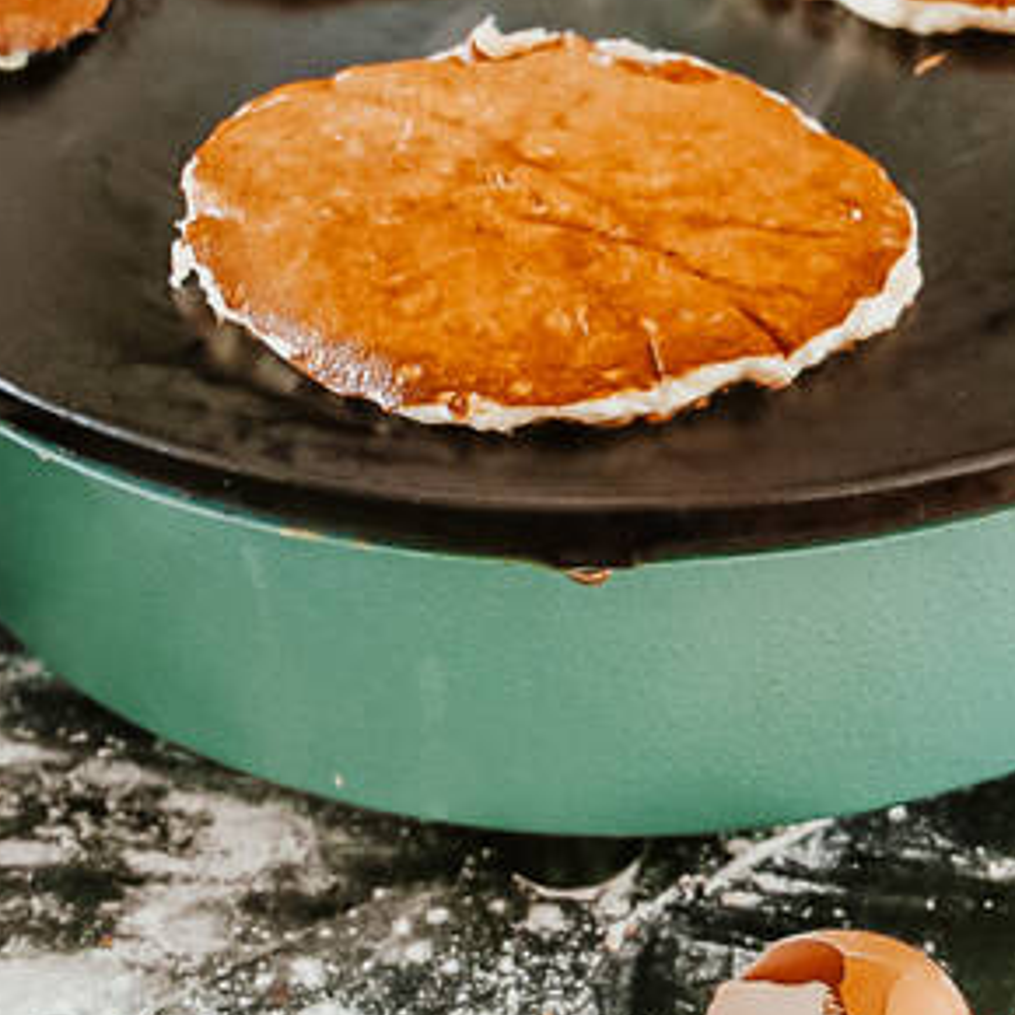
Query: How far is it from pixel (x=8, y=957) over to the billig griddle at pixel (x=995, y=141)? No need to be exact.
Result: 27 cm
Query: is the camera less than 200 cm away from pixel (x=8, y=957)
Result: Yes
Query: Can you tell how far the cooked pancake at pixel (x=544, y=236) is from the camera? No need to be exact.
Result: 67 cm
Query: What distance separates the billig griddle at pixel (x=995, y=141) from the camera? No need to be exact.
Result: 71 cm
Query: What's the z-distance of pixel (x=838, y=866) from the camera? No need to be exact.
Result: 67 cm
